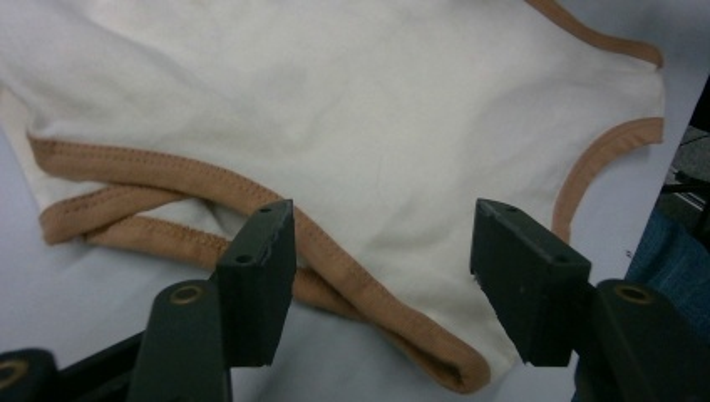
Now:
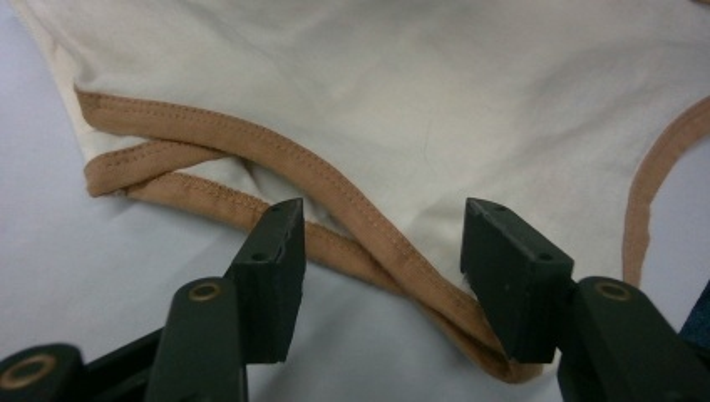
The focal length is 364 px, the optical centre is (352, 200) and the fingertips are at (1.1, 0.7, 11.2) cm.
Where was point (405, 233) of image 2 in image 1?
[362, 263]
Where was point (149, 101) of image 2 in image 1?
[108, 146]
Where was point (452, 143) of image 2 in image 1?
[402, 177]
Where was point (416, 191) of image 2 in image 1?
[370, 224]
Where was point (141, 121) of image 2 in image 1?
[100, 166]
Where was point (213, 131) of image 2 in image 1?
[175, 174]
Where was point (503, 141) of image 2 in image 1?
[446, 174]
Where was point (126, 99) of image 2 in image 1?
[83, 145]
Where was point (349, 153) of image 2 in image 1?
[307, 191]
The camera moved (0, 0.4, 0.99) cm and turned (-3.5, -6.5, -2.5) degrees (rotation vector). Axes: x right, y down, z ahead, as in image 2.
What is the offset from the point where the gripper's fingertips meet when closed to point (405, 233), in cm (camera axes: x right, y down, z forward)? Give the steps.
Same point in image 1: (362, 263)
Lens distortion: small
Without the rotation = (362, 263) rotated by (3.5, 6.5, 2.5) degrees = (401, 242)
Shift in y = 242 - 233 = 9 px, too small to triangulate
Estimated depth: about 11.8 cm
Right of the camera = (x - centre x) * depth / focal length = (405 - 352) * 11.8 / 364 = 1.7 cm
Down from the camera = (y - centre y) * depth / focal length = (233 - 200) * 11.8 / 364 = 1.1 cm
From the fingertips = (right, down, depth) - fingertips = (1.7, 1.1, 11.8) - (1.1, 0.7, 11.2) = (0.6, 0.4, 0.6) cm
Would closing now pinch that exact spot? yes
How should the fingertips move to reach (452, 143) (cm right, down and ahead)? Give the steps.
Same point in image 1: (402, 177)
Lens distortion: small
Without the rotation = (402, 177) rotated by (3.5, 6.5, 2.5) degrees = (447, 157)
Shift in y = 157 - 143 = 14 px
Pixels from centre = 157 - 200 = -43 px
Depth = (focal length * move down - pixels from centre * move ahead) / shift = (364 * 0.4 - (-43) * 0.99) / 14 = (145.6 - (-42.57)) / 14 = 188.17 / 14 = 13.4 cm
Right of the camera = (x - centre x) * depth / focal length = (452 - 352) * 13.4 / 364 = 3.7 cm
Down from the camera = (y - centre y) * depth / focal length = (143 - 200) * 13.4 / 364 = -2.1 cm
From the fingertips = (right, down, depth) - fingertips = (3.7, -2.1, 13.4) - (1.1, 0.7, 11.2) = (2.6, -2.8, 2.2) cm
Would closing now pinch that exact spot? no
